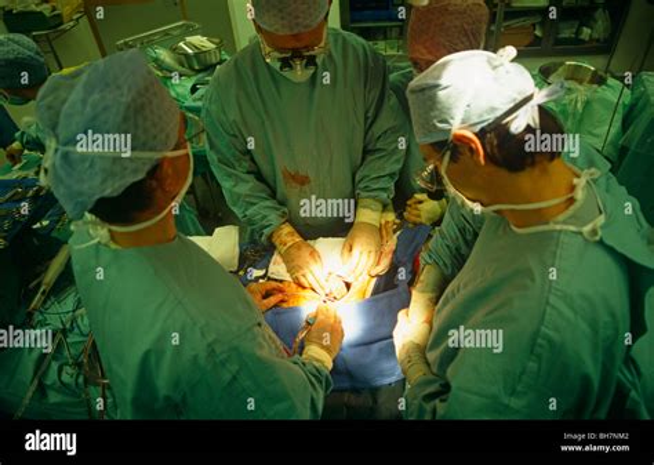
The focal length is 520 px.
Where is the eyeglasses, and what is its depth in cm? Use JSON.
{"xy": [294, 54], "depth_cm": 113.6}
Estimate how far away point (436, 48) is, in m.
1.139
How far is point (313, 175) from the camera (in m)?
1.331
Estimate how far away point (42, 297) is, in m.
1.272
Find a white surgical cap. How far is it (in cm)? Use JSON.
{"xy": [104, 116], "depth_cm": 71.5}
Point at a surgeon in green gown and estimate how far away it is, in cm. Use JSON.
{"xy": [162, 269], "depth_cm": 81.0}
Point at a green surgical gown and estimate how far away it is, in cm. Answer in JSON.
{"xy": [188, 337], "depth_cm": 77.4}
